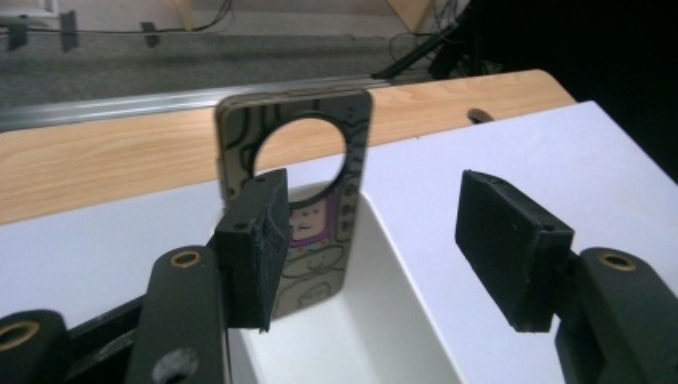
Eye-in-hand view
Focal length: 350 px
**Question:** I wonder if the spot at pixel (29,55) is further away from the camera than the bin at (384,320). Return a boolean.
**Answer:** True

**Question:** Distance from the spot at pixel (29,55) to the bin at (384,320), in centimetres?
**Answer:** 146.5

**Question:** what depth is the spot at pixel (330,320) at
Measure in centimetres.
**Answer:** 26.3

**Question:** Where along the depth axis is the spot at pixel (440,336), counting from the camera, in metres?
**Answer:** 0.181

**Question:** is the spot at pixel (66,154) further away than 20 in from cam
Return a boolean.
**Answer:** False

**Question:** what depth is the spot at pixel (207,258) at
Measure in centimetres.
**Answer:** 7.1

